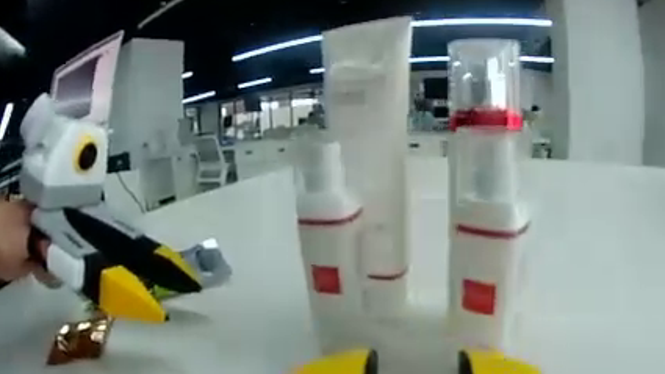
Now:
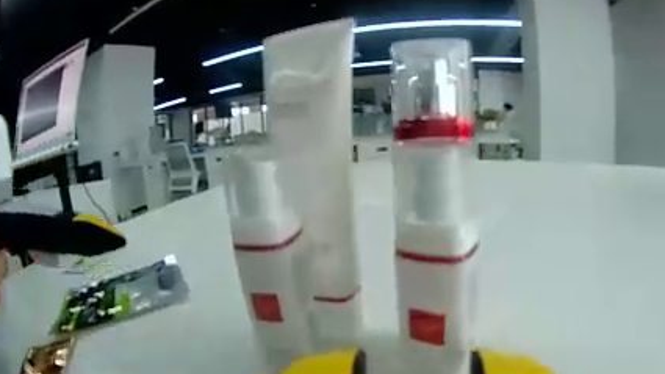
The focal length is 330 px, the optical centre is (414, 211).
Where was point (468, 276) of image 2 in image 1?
[519, 252]
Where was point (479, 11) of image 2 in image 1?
[509, 10]
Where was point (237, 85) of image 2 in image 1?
[266, 79]
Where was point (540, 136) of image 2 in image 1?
[569, 137]
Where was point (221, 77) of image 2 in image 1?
[250, 72]
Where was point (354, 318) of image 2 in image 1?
[402, 297]
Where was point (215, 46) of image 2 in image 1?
[244, 41]
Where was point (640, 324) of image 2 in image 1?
out of view
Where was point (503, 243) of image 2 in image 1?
[536, 236]
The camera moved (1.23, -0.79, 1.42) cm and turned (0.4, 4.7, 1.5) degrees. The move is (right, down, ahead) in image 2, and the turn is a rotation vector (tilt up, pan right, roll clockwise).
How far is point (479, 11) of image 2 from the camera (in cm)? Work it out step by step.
Match in image 1: (509, 10)
Lens distortion: too large to triangulate
Estimated depth: about 386.9 cm
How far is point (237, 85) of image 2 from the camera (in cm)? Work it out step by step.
Match in image 1: (266, 79)
Lens distortion: too large to triangulate
Estimated depth: about 448.2 cm
